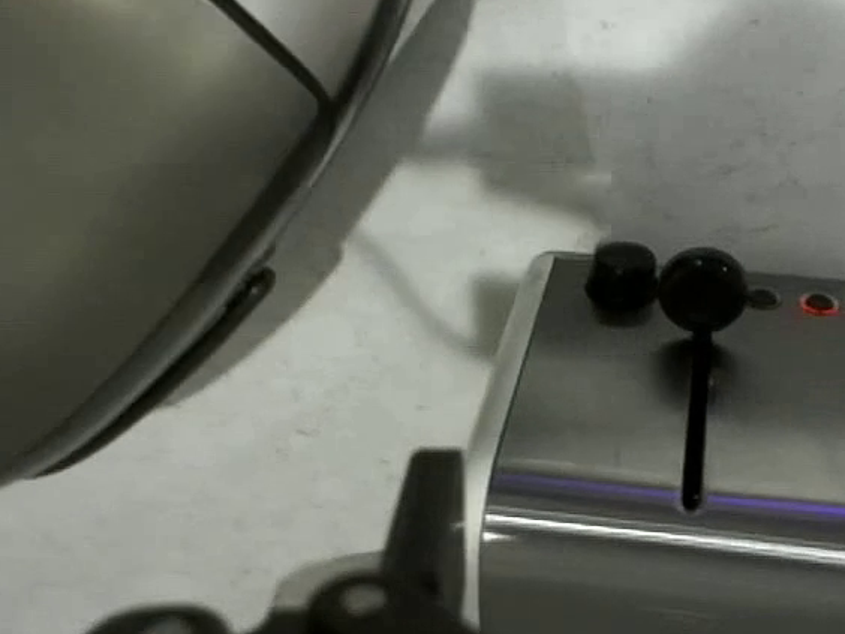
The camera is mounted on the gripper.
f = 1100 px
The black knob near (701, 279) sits 39 cm from the camera.
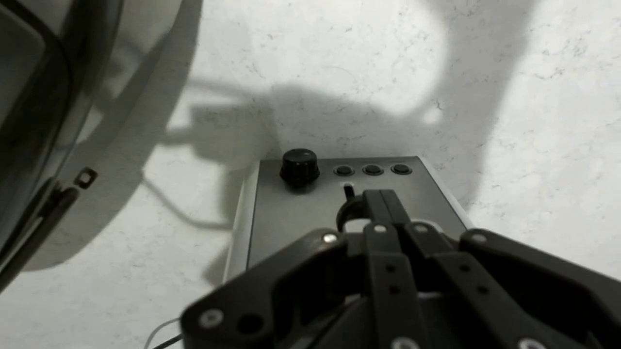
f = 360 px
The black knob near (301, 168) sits 25 cm from the camera.
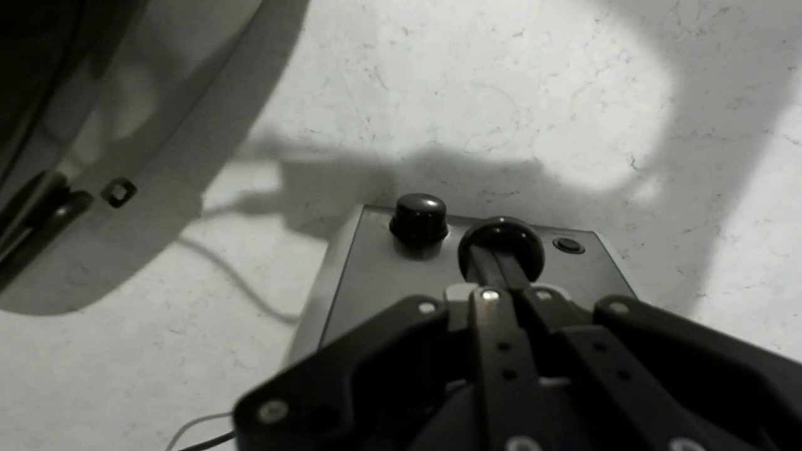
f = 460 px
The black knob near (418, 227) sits 22 cm from the camera.
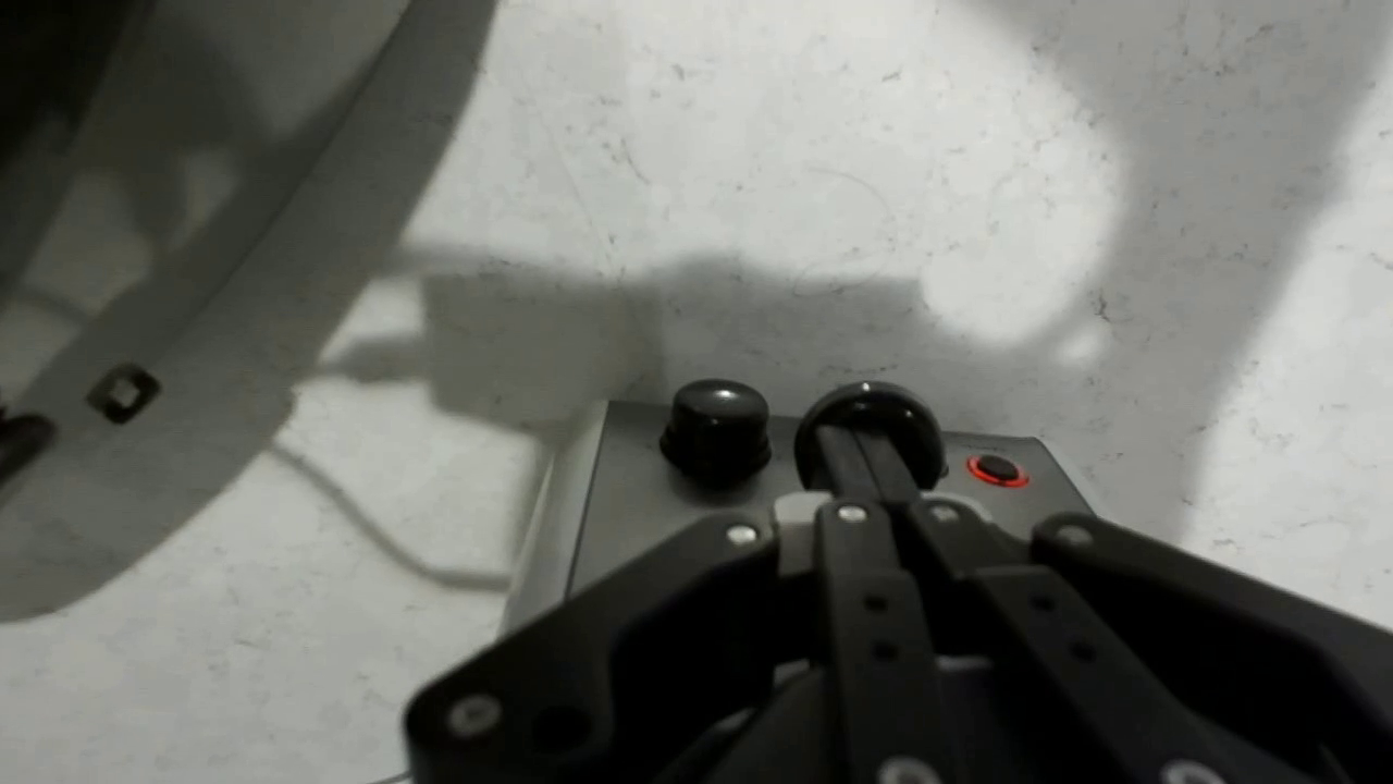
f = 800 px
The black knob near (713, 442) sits 20 cm from the camera.
